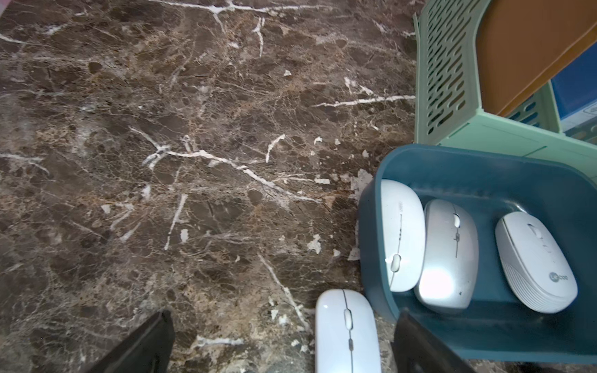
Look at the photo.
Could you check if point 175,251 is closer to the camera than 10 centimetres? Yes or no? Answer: No
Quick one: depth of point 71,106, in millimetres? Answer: About 248 millimetres
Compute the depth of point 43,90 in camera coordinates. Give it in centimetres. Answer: About 24.8 centimetres
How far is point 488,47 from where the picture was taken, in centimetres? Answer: About 24.6 centimetres
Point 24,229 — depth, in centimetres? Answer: About 19.9 centimetres
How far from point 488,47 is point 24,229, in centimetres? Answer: About 47.9 centimetres
